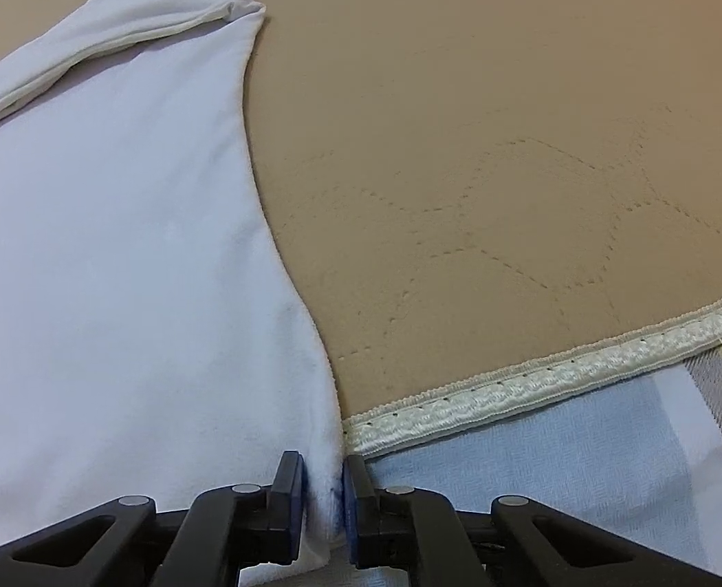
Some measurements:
Q: How far does the camera sit from the tan mat located at [535, 125]?
(A) 14.7 centimetres
(B) 21.1 centimetres
(C) 30.1 centimetres
A: (B)
Q: Is the point at [712, 514] farther from the camera than the point at [233, 225], or is it the other way around?
(A) the point at [712, 514]
(B) the point at [233, 225]
A: (B)
Q: In this image, which is closer: the point at [409, 269] or the point at [3, 146]?
(A) the point at [409, 269]
(B) the point at [3, 146]
A: (A)
Q: What's the as-the-crow-flies distance from the tan mat located at [535, 125] to the point at [712, 514]?
(A) 16.8 centimetres
(B) 32.5 centimetres
A: (A)
Q: Now determine: the point at [408, 510] or the point at [480, 378], which is farther from the camera?
(A) the point at [408, 510]
(B) the point at [480, 378]
A: (B)
Q: What's the distance between the point at [409, 269] and the point at [3, 146]?
(A) 62.7 centimetres
(B) 31.7 centimetres
A: (B)
Q: I'd like to know the distance between the point at [480, 378] and the point at [233, 225].
(A) 11.4 centimetres
(B) 4.1 centimetres
(C) 6.9 centimetres
(D) 18.9 centimetres
A: (A)
